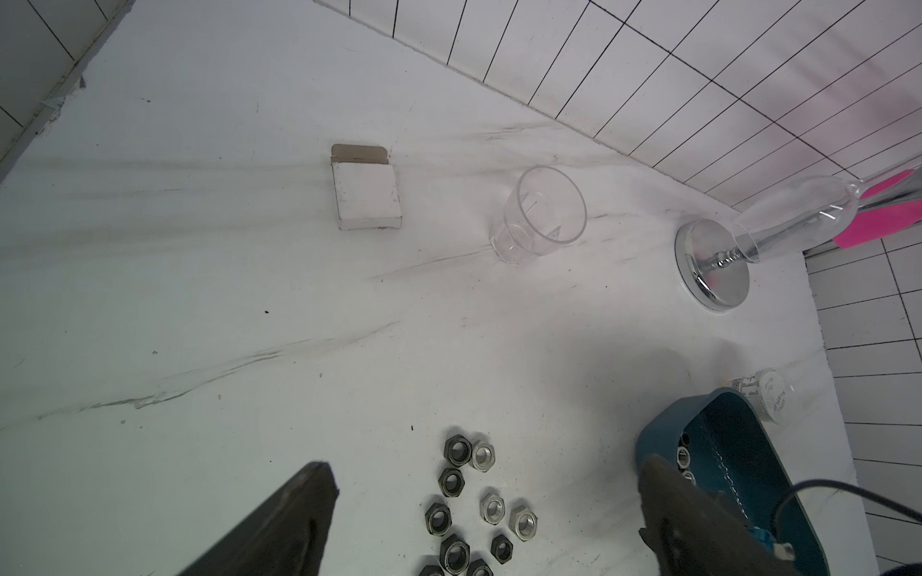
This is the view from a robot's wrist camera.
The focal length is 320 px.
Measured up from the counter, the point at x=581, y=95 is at 0.036m.
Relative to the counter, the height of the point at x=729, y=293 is 0.019m.
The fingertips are 0.226m off the counter.
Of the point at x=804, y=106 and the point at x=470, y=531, the point at x=804, y=106 is higher.
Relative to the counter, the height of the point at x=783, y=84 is 0.169m.
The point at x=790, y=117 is 0.148m above the counter.
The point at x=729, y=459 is 0.017m above the counter.
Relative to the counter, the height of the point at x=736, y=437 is 0.037m.
